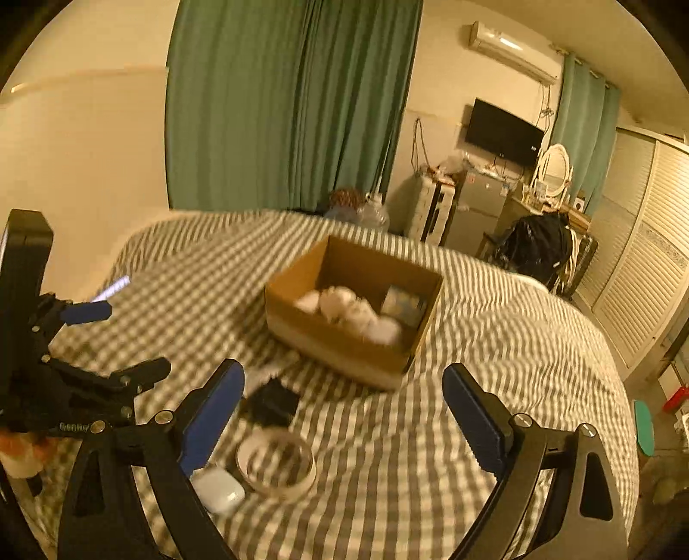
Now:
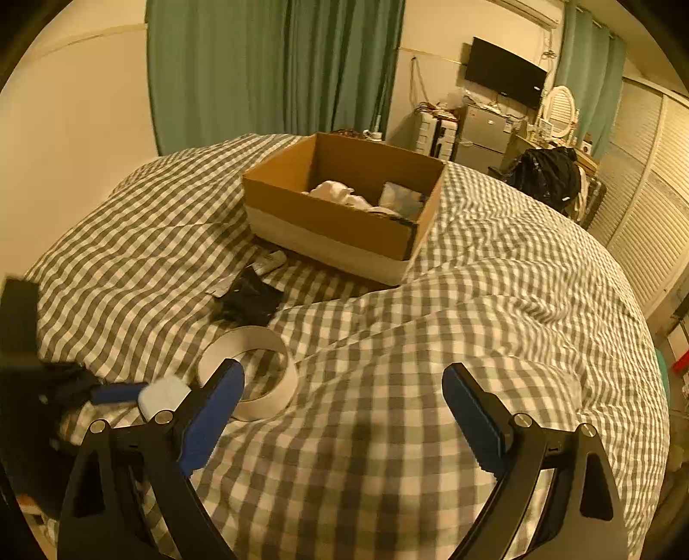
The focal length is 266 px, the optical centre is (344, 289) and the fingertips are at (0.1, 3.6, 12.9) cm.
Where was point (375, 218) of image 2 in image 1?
[380, 346]
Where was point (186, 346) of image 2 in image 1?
[222, 438]
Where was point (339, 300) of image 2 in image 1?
[345, 402]
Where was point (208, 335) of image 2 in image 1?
[239, 429]
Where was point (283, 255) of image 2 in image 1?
[296, 355]
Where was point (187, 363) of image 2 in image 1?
[223, 450]
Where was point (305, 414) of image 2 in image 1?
[327, 499]
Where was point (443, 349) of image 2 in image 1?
[427, 456]
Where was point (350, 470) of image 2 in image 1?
[363, 539]
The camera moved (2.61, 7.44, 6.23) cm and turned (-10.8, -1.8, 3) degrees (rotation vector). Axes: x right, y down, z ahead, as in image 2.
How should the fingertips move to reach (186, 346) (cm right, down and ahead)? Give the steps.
Same point in image 1: (222, 438)
Lens distortion: significant, but it mostly cancels in the depth
Corrected for the turn = (222, 438) rotated by (10.8, 1.8, -3) degrees = (247, 382)
Shift in x = 247 - 186 = 61 px
Pixels from centre = 247 - 344 = -97 px
Depth = (focal length * move right - pixels from centre * move ahead) / shift = (266 * 2.61 - (-97) * 6.23) / 61 = (694.26 - (-604.31)) / 61 = 1298.57 / 61 = 21.3 cm
Right of the camera ~ -14.7 cm
Down from the camera ~ 5.4 cm
Offset = (right, down, depth) - fingertips = (-14.7, 5.4, 21.3) - (0.1, 3.6, 12.9) = (-14.8, 1.8, 8.4) cm
Is that point where the fingertips would close? no
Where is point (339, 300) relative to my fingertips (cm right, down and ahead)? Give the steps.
Same point in image 1: (345, 402)
Lens distortion: too large to triangulate
Depth by eye ~ 30.0 cm
Right of the camera = (x - centre x) * depth / focal length = (339 - 344) * 30.0 / 266 = -0.6 cm
Down from the camera = (y - centre y) * depth / focal length = (300 - 289) * 30.0 / 266 = 1.2 cm
Offset = (right, down, depth) - fingertips = (-0.6, 1.2, 30.0) - (0.1, 3.6, 12.9) = (-0.7, -2.4, 17.1) cm
Is that point where the fingertips would close? no
